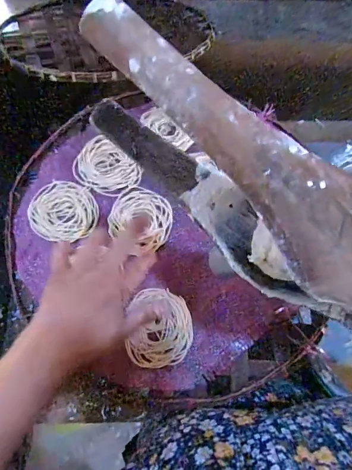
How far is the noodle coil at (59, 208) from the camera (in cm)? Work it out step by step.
Edges: (27, 212), (99, 212)
Actual size ≈ 8.4 cm
Size in the image = 99 - 27 = 72 px
Focal length ≈ 360 px
Depth = focal length * actual size / size in the image = 360 * 8.4 / 72 = 42.0 cm
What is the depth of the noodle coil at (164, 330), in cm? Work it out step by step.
Edges: (156, 287), (156, 369)
Actual size ≈ 8.5 cm
Size in the image = 369 - 287 = 82 px
Depth = focal length * actual size / size in the image = 360 * 8.5 / 82 = 37.3 cm
